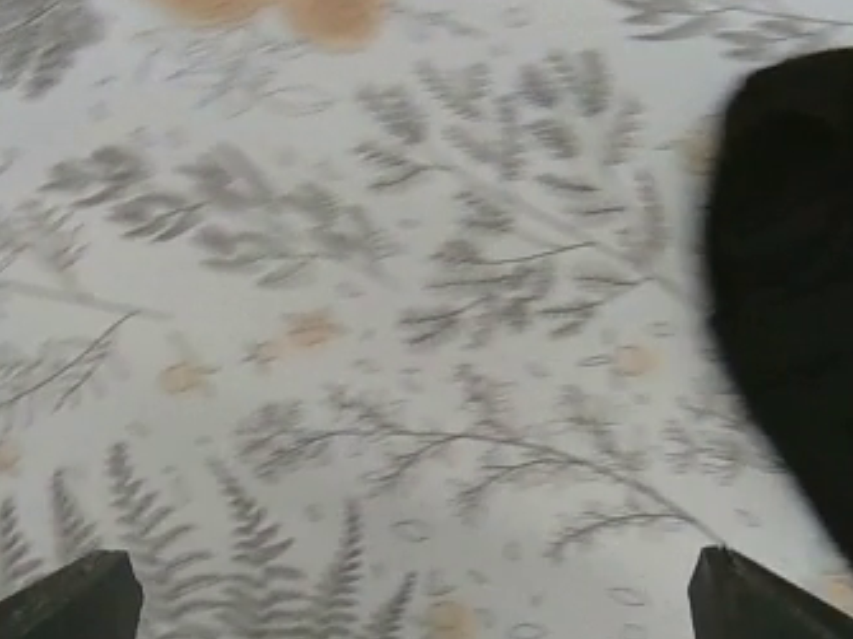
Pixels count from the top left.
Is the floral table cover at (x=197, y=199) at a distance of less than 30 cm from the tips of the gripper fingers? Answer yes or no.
yes
